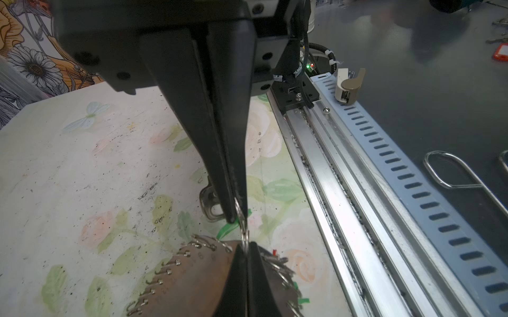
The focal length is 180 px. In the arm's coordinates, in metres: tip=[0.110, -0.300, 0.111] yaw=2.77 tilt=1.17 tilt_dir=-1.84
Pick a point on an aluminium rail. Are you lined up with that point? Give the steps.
Aluminium rail: pixel (329, 192)
Going straight down, the gripper lands at: (270, 280)
Gap right in the picture ≈ 0.078 m
Gap up in the picture ≈ 0.080 m
Picture right, in the arm's axes = (cos(yaw), sin(yaw)) = (cos(2.77), sin(2.77)) = (-0.932, 0.363)
Picture up, in the arm's axes = (-sin(yaw), cos(yaw)) = (-0.363, -0.932)
Move = gap right × picture right + gap up × picture up = 0.078 × (-0.932, 0.363) + 0.080 × (-0.363, -0.932) = (-0.102, -0.046) m
Target = tip + move = (0.110, -0.300) + (-0.102, -0.046) = (0.008, -0.346) m
Distance to move = √((-0.102)² + (-0.046)²) = 0.112 m
Lined up (within 0.02 m)? 0.112 ≥ 0.02, so no
